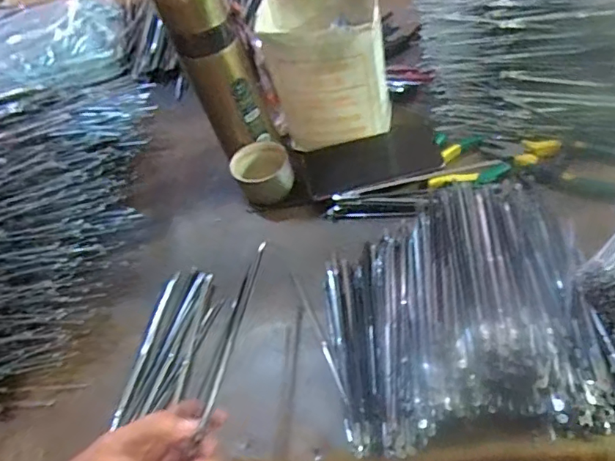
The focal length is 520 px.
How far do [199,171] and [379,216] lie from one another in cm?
24.1

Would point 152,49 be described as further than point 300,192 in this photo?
Yes

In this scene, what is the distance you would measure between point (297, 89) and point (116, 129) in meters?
0.229

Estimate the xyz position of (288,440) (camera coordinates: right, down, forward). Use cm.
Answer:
(-1.4, 18.1, 44.7)

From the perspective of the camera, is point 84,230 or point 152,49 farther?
point 152,49

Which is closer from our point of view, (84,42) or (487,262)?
(487,262)

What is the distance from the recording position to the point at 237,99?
0.571 meters

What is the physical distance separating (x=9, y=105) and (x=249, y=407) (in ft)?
1.273

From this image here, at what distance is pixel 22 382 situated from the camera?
0.526 meters

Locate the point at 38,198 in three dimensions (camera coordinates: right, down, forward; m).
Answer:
(-0.246, -0.028, 0.545)

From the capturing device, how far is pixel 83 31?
81.3cm

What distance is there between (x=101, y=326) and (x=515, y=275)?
40.3cm

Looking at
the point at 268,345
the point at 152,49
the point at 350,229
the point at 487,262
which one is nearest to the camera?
the point at 487,262

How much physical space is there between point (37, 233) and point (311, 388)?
0.976 ft

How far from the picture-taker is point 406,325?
0.446 m

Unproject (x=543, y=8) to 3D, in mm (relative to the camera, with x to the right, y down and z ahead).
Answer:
(270, -254, 563)

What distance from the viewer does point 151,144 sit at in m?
0.705

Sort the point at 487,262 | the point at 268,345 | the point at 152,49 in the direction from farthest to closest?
1. the point at 152,49
2. the point at 268,345
3. the point at 487,262

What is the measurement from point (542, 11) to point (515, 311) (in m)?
0.374

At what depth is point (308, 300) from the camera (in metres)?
0.520

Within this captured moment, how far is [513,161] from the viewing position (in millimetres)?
555

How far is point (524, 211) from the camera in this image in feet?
1.530

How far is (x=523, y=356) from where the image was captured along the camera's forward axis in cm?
36.5
